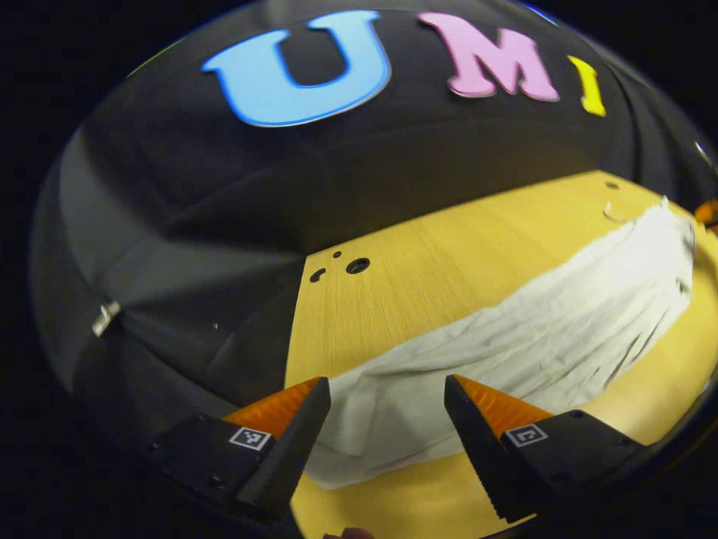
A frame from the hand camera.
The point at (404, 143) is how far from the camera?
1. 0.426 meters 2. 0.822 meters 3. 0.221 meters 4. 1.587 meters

1

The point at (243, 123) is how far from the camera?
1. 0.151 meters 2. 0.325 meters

2

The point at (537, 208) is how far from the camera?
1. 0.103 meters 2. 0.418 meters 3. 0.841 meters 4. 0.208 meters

2

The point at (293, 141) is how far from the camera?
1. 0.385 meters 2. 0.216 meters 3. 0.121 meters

1

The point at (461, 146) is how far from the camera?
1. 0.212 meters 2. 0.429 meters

2

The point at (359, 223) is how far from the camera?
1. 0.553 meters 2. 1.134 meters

1

